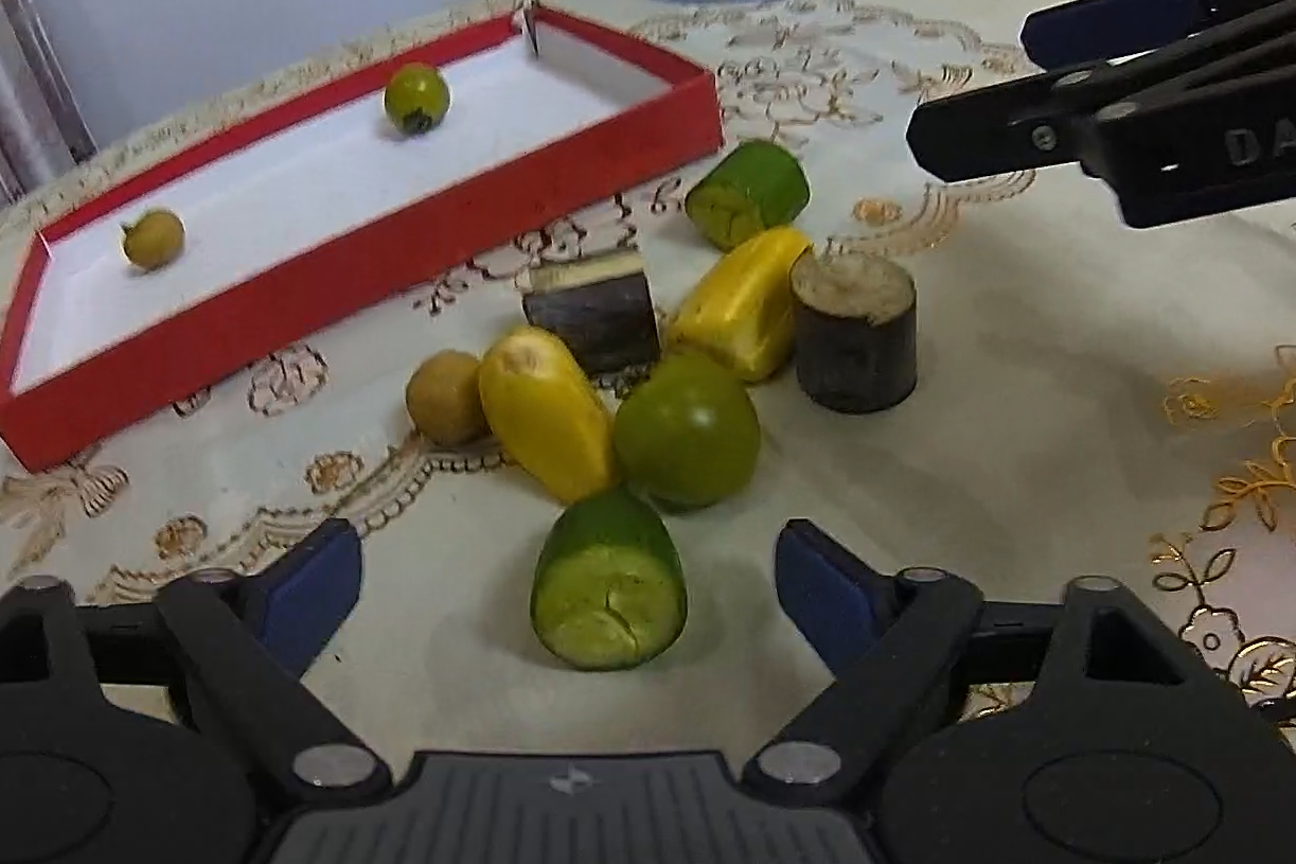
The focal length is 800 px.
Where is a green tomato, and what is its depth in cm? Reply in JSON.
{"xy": [419, 98], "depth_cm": 38.0}
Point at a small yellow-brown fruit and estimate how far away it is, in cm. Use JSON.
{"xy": [443, 394], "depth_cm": 21.5}
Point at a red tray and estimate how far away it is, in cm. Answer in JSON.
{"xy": [313, 212], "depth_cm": 35.9}
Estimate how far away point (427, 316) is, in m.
0.275
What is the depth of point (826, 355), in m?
0.197
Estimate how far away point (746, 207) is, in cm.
25.5
